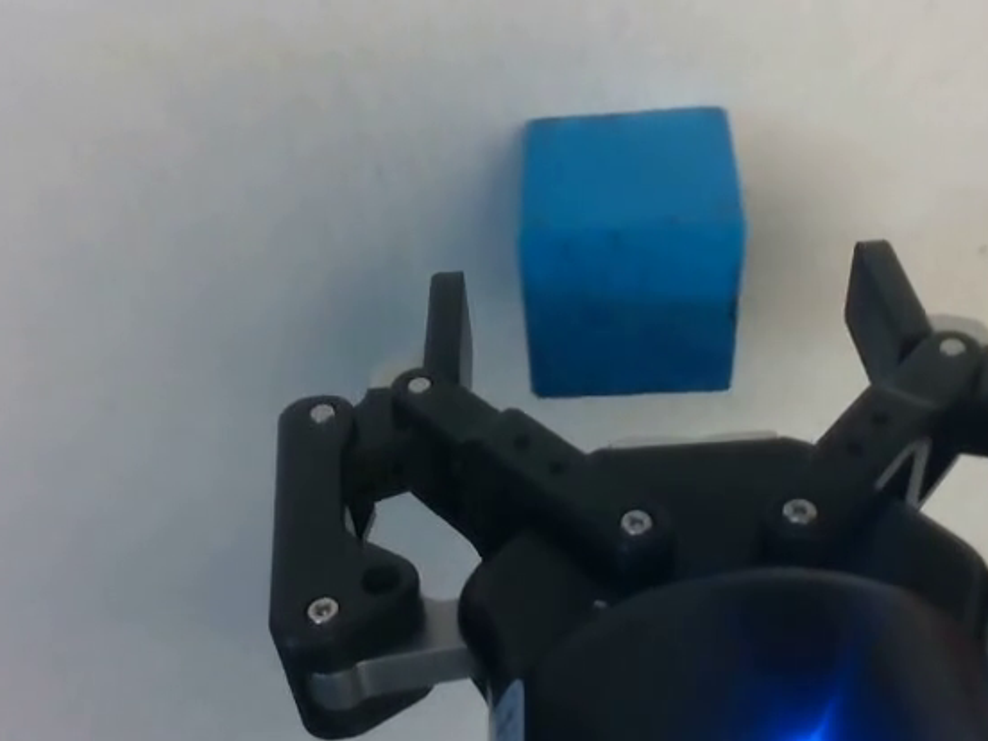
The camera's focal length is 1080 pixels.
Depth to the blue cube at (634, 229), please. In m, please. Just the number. 0.233
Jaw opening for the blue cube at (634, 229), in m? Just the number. 0.048
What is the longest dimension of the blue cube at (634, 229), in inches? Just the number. 2.7
